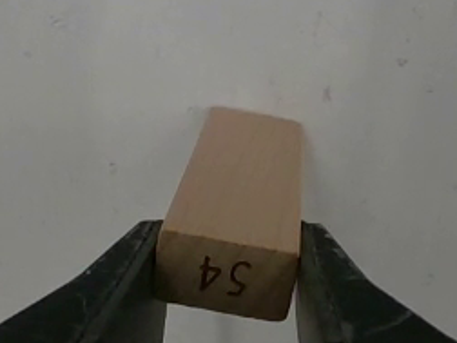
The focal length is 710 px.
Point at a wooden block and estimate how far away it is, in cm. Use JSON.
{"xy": [227, 242], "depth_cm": 12.3}
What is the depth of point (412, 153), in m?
0.188
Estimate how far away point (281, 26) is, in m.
0.182
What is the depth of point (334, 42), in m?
0.181
